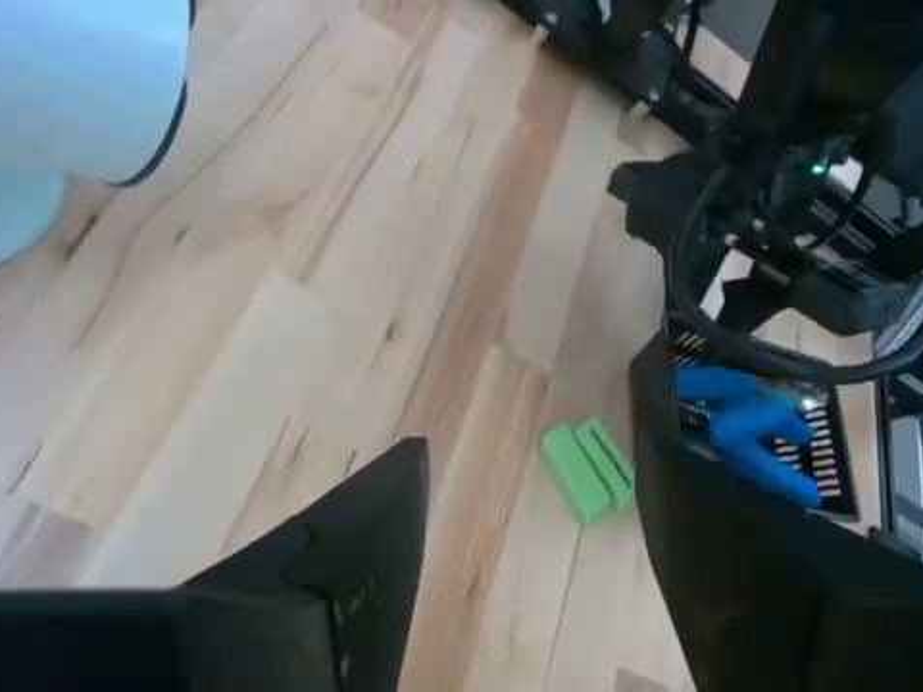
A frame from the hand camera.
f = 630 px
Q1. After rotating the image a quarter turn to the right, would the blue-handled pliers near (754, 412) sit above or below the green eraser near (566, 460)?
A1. below

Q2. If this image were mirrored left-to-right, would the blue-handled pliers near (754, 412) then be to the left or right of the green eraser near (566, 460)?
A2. left

